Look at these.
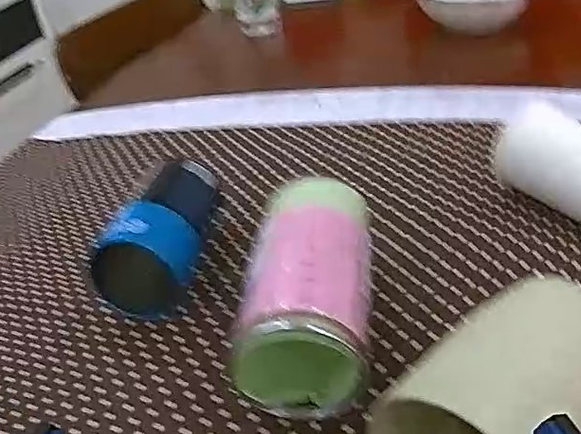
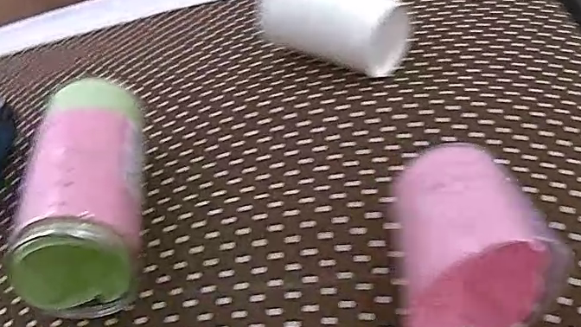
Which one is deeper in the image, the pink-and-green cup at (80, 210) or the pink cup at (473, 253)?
pink-and-green cup
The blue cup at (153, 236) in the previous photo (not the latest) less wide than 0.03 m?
no
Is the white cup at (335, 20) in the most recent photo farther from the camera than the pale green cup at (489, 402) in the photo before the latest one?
yes
